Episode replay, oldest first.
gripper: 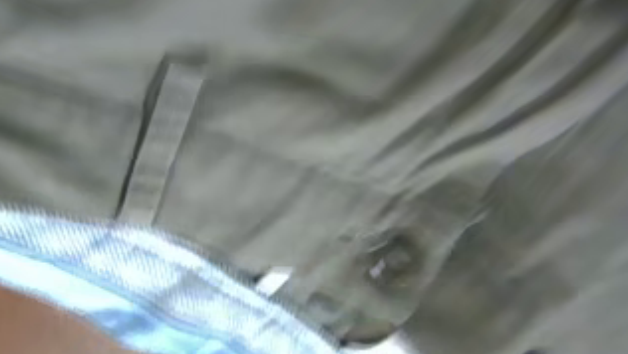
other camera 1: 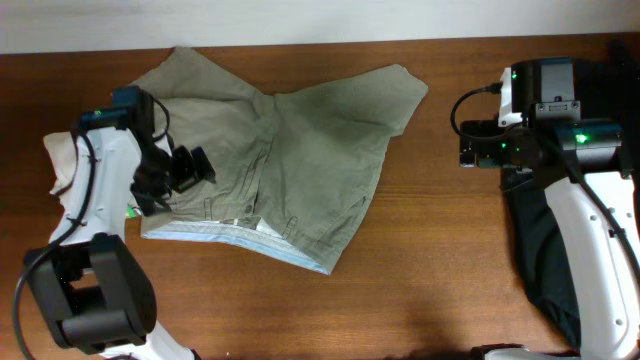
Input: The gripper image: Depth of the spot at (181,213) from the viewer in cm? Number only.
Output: 20.0
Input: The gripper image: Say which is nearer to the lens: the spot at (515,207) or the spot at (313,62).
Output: spot at (313,62)
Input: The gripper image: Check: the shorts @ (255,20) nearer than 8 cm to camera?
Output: No
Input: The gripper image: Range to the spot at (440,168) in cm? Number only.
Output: 22.3
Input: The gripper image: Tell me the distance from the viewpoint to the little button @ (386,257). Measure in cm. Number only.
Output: 23.4
